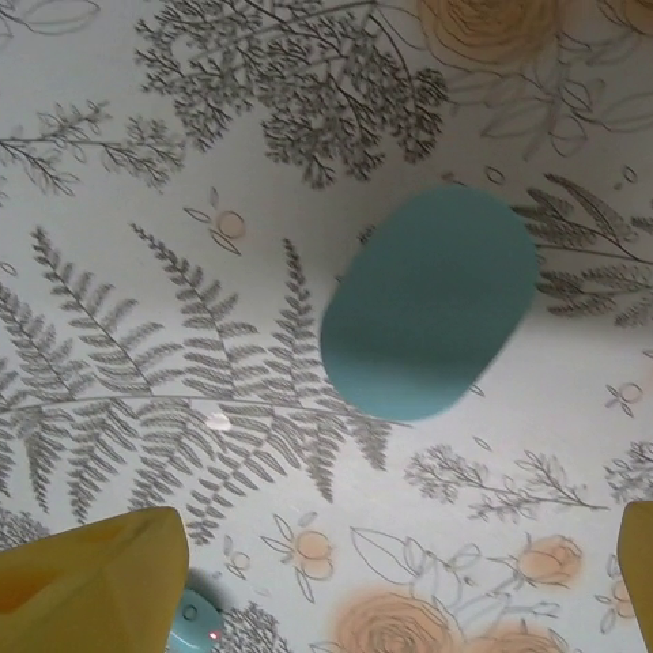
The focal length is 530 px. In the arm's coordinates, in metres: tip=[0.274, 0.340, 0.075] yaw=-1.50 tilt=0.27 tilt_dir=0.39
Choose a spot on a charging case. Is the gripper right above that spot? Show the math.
Charging case: pixel (430, 302)
Going straight down, the gripper lands at: (419, 412)
Gap right in the picture ≈ 0.004 m
Gap up in the picture ≈ 0.035 m
Picture right, in the arm's axes = (cos(yaw), sin(yaw)) = (cos(-1.50), sin(-1.50)) = (0.071, -0.997)
Picture up, in the arm's axes = (-sin(yaw), cos(yaw)) = (0.997, 0.071)
Move = gap right * picture right + gap up * picture up = 0.004 * (0.071, -0.997) + 0.035 * (0.997, 0.071) = (0.035, -0.002) m
Goal = tip + move = (0.274, 0.340) + (0.035, -0.002) = (0.309, 0.338) m
Distance to move = sqrt(0.035^2 + (-0.002)^2) = 0.035 m
Lined up (within 0.02 m)? 0.035 >= 0.02, so no
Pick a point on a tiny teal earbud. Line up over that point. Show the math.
Tiny teal earbud: pixel (196, 623)
Going straight down, the gripper lands at: (419, 412)
Gap right in the picture ≈ -0.069 m
Gap up in the picture ≈ -0.065 m
Picture right, in the arm's axes = (cos(yaw), sin(yaw)) = (cos(-1.50), sin(-1.50)) = (0.071, -0.997)
Picture up, in the arm's axes = (-sin(yaw), cos(yaw)) = (0.997, 0.071)
Move = gap right * picture right + gap up * picture up = -0.069 * (0.071, -0.997) + (-0.065) * (0.997, 0.071) = (-0.070, 0.064) m
Goal = tip + move = (0.274, 0.340) + (-0.070, 0.064) = (0.204, 0.404) m
Distance to move = sqrt((-0.070)^2 + 0.064^2) = 0.095 m
Lined up before the move (within 0.02 m)? 0.095 >= 0.02, so no
